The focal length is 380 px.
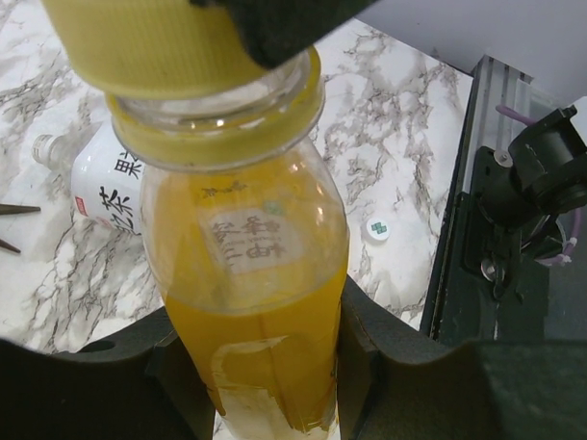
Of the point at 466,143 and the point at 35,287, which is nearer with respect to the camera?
the point at 35,287

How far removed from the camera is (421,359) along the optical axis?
66 millimetres

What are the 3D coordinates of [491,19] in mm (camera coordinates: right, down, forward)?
(306, -309, 581)

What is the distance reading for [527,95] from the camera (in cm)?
61.5

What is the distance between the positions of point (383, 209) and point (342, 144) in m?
0.097

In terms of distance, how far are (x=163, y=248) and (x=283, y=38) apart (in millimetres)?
54

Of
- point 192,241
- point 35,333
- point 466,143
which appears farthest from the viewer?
point 466,143

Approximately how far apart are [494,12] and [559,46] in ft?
0.375

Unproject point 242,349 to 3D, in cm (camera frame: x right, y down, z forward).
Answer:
(-1.2, 3.0, 8.6)

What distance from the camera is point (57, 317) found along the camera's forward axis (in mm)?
308

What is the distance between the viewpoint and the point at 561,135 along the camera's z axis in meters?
0.352

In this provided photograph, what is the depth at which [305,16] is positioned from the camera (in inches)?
1.35

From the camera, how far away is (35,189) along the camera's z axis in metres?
0.352

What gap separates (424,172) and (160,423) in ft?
1.535

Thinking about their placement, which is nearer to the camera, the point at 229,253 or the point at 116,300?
the point at 229,253

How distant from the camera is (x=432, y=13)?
23.75 inches

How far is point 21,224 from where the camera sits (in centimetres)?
33.4

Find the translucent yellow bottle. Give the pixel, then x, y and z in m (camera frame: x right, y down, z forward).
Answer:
[244, 310], at (-0.010, 0.019, 0.079)
